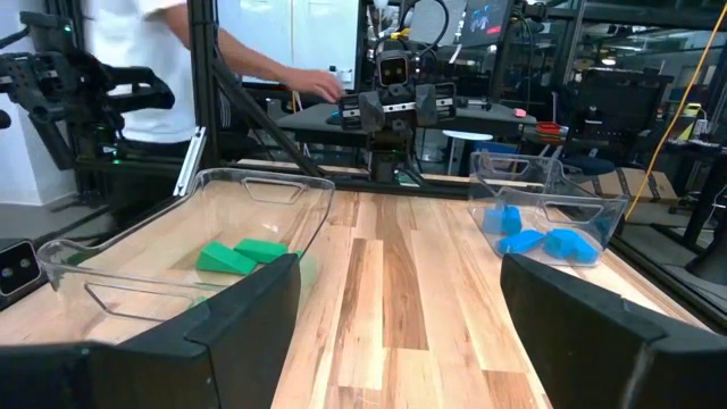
I'd like the distance from the camera to the point at (646, 19). Measure in feet.
12.7 feet

Let me know the depth of the point at (652, 39). Measure in feet.
12.8 feet

At what distance from the camera does the point at (523, 251) appear? Measure in feet.
1.8 feet

What's the distance to the point at (253, 28) from the camera position? Measure in feet.
10.1 feet

distance from camera to the point at (676, 136)? Measure in feet.
9.2 feet

